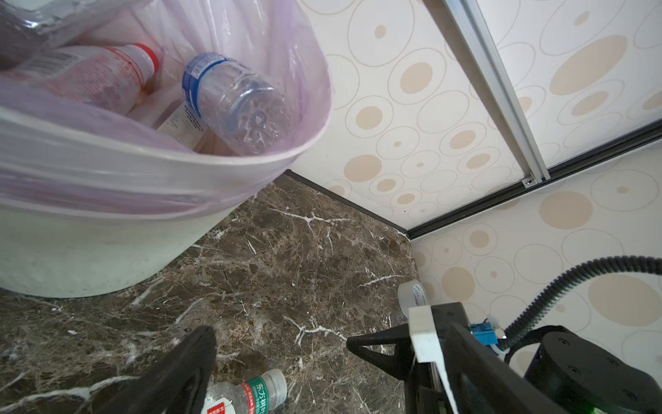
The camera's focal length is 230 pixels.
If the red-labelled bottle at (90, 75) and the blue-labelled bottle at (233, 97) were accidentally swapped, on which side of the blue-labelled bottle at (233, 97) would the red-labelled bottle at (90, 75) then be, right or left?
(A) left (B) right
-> B
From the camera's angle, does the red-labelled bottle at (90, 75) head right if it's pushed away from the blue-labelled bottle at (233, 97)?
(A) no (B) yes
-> A
